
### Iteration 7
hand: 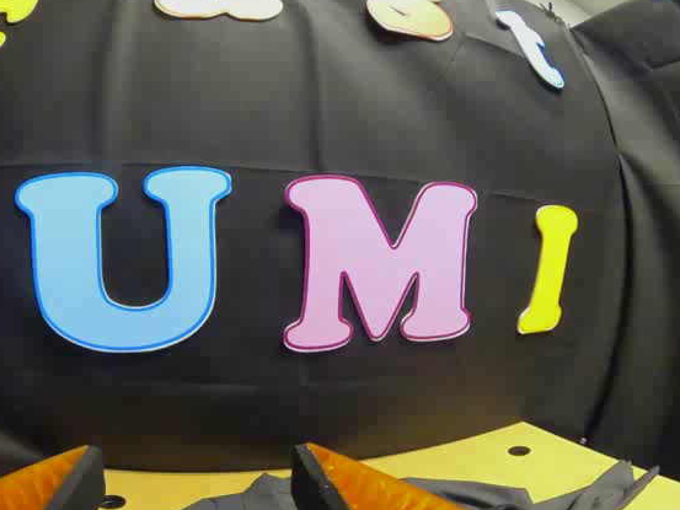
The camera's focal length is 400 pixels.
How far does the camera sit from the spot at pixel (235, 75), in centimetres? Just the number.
57.4
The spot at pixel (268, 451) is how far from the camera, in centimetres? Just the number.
65.4
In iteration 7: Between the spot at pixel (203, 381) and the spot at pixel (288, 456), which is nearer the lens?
spot at pixel (203, 381)

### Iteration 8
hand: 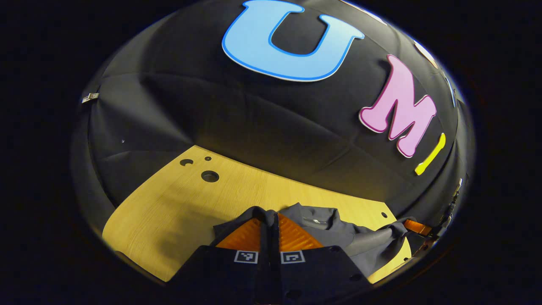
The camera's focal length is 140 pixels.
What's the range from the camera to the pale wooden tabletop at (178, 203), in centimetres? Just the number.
24.5
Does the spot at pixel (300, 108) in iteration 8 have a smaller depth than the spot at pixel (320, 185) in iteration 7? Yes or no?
Yes
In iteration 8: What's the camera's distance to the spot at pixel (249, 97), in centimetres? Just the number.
30.4
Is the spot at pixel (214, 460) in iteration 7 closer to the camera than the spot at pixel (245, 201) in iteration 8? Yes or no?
No
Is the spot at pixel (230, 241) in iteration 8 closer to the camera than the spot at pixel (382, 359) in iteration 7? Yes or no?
Yes
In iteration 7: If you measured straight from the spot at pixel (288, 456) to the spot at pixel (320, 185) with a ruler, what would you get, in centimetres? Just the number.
56.8
